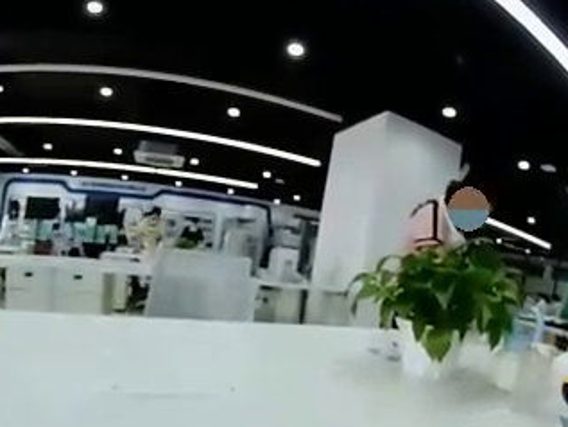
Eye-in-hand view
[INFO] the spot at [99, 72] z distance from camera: 3.48 m
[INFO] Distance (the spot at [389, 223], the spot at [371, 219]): 0.17 m
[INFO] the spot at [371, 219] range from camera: 3.06 m
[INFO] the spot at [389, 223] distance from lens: 3.11 m
